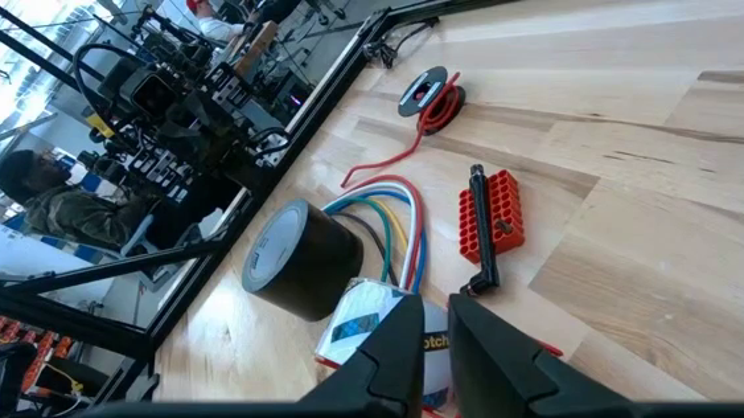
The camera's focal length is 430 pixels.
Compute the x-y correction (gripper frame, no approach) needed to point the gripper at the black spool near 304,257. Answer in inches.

The gripper should go 3.8 in to the left and 3.9 in down.

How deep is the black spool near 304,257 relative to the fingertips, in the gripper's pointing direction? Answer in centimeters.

25.6 cm.

